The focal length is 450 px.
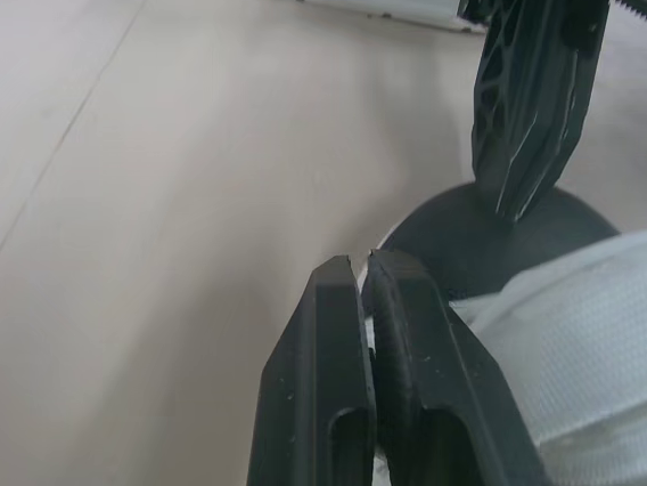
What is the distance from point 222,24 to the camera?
232 mm

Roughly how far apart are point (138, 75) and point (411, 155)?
0.128m

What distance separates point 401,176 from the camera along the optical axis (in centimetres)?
17.5

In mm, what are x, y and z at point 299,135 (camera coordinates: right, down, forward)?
(-10, -45, 186)

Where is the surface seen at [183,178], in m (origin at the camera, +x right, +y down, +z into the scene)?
(-0.052, -0.024, 0.169)

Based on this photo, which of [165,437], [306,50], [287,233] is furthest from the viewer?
[306,50]

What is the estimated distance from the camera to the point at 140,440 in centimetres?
11.4

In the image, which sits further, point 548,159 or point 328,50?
point 328,50

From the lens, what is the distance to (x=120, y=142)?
178mm

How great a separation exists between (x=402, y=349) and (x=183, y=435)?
79mm

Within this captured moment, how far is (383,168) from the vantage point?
17.8 cm

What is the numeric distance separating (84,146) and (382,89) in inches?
5.12

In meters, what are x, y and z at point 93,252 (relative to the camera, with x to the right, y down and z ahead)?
(-0.076, 0.003, 0.147)

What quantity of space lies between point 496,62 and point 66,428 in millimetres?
161

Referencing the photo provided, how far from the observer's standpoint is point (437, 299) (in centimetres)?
7.0

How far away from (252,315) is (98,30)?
180 mm

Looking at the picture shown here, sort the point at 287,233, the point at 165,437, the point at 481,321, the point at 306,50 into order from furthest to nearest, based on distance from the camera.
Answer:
1. the point at 306,50
2. the point at 287,233
3. the point at 165,437
4. the point at 481,321

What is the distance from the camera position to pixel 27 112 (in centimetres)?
18.6

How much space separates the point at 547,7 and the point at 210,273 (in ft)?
0.418

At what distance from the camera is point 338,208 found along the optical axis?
0.164m

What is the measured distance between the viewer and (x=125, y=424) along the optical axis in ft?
0.381

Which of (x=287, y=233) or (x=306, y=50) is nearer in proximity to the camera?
(x=287, y=233)

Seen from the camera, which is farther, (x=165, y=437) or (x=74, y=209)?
(x=74, y=209)
